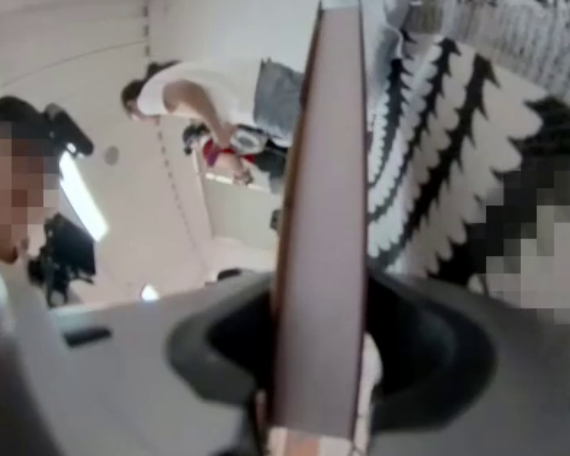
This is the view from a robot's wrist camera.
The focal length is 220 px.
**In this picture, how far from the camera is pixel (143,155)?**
8.4 ft

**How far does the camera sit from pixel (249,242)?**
14.4 ft

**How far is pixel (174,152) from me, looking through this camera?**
9.7 ft

